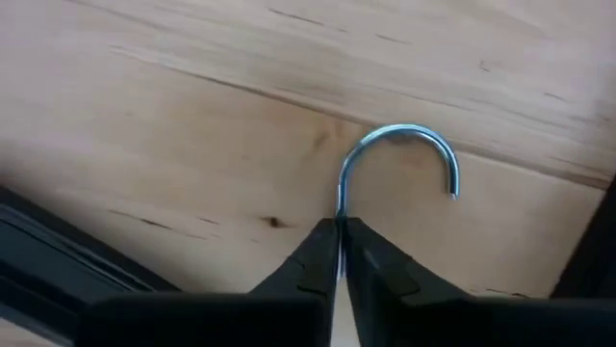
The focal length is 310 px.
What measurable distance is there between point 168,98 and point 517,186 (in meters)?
0.112

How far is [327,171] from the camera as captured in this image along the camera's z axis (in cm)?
9.5

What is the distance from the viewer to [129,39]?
81 mm

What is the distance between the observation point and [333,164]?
0.095 meters

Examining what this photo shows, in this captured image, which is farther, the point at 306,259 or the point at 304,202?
the point at 304,202

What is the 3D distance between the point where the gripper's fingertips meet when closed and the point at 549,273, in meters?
0.080

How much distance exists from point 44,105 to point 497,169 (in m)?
0.134

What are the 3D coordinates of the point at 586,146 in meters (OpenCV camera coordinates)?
(0.091, -0.009, 0.102)

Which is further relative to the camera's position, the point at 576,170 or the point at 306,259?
the point at 576,170

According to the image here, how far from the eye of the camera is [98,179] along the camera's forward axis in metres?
0.089

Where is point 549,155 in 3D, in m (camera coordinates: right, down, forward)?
(0.078, -0.006, 0.101)

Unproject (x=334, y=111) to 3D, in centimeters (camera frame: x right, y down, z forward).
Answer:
(0.7, -1.9, 9.1)

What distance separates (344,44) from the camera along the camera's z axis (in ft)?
0.283

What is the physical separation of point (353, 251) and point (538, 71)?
0.078m

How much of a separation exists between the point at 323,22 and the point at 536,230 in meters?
0.100

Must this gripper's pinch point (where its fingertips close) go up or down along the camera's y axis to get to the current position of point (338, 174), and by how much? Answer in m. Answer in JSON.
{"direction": "up", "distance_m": 0.019}

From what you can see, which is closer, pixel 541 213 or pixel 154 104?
pixel 154 104

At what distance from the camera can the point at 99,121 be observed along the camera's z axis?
8.5cm

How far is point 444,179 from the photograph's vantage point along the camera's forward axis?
100 millimetres

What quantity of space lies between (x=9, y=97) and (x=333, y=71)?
8.7cm

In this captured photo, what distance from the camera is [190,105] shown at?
86 millimetres

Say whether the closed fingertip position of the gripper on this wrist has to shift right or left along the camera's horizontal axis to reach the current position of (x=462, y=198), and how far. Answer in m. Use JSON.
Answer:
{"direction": "right", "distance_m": 0.040}

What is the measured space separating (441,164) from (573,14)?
0.056 metres

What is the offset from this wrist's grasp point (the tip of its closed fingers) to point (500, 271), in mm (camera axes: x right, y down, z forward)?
(58, 16, 2)

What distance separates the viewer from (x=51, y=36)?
79 mm
